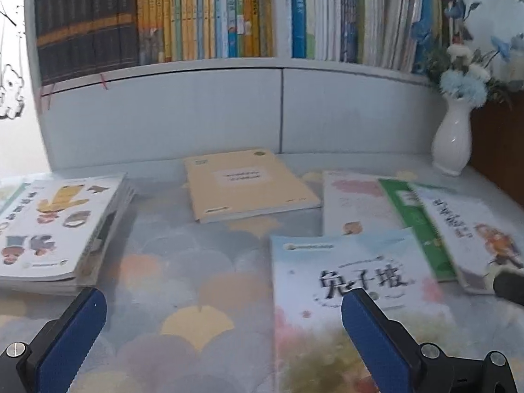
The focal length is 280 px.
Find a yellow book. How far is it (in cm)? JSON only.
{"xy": [252, 187], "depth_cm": 39.8}
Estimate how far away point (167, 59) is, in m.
0.488
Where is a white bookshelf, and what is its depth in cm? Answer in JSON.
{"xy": [271, 64], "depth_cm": 45.9}
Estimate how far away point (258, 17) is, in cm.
45.2
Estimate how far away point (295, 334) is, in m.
0.194
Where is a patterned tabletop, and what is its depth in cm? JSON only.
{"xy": [188, 315], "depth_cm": 21.6}
